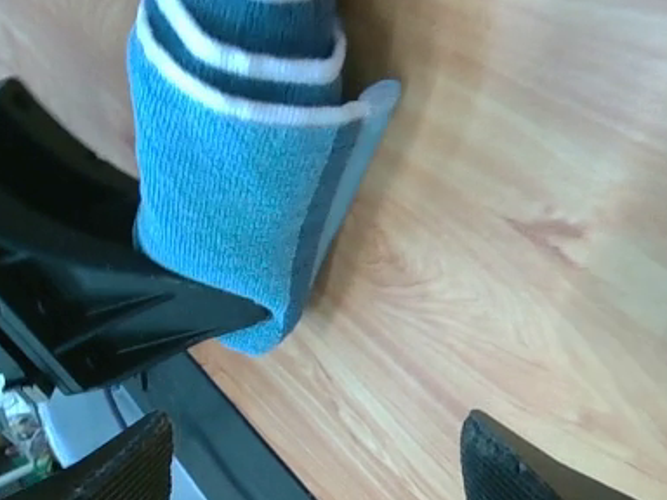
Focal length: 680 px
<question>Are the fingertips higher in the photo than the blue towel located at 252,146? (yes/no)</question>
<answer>No</answer>
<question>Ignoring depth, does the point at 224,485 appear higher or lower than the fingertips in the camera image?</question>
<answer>Lower</answer>
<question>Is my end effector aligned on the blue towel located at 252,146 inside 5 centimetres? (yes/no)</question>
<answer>Yes</answer>
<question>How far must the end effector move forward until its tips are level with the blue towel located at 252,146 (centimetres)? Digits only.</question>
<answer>7.2</answer>
